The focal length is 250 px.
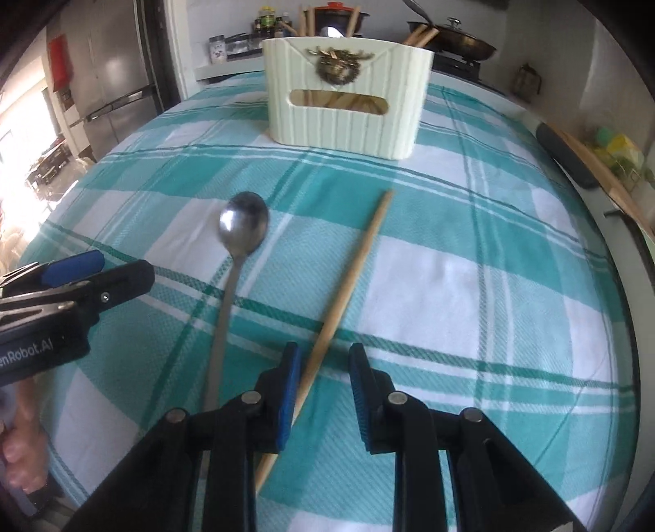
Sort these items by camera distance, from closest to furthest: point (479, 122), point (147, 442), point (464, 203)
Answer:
1. point (147, 442)
2. point (464, 203)
3. point (479, 122)

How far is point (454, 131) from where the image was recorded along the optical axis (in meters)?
0.29

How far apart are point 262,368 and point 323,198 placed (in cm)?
13.3

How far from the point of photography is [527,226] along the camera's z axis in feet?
0.60

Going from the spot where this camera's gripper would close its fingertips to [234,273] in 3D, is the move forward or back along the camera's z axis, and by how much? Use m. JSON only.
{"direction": "forward", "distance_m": 0.022}

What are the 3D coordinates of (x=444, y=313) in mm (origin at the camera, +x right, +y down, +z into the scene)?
(72, 18, 138)

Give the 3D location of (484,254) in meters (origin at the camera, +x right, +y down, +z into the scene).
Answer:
(0.124, -0.022, 0.164)

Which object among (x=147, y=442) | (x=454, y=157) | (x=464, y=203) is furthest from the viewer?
(x=454, y=157)

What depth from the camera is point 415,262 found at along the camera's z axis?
0.519 ft

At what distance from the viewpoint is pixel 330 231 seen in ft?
0.56

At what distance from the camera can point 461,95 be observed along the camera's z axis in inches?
17.13

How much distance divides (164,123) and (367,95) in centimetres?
40.2

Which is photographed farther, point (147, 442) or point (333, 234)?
point (333, 234)

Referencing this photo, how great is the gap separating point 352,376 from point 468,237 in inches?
5.71

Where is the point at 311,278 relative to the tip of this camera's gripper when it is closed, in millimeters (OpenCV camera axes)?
(-8, -39, 21)

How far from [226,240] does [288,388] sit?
0.11m

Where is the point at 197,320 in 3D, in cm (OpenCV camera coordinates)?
(-7.3, 2.1, 13.2)

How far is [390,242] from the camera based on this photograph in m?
0.17

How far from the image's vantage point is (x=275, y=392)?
0.08m

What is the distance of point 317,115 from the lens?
205 mm

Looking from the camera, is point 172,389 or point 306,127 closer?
point 172,389

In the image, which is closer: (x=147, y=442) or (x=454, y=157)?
(x=147, y=442)

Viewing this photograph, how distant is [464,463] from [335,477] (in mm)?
69

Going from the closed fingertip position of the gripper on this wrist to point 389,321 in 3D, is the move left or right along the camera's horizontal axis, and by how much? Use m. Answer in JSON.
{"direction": "right", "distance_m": 0.035}

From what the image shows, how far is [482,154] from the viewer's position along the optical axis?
256mm

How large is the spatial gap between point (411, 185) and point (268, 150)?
0.15 m

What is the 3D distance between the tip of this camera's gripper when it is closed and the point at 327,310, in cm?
2.3
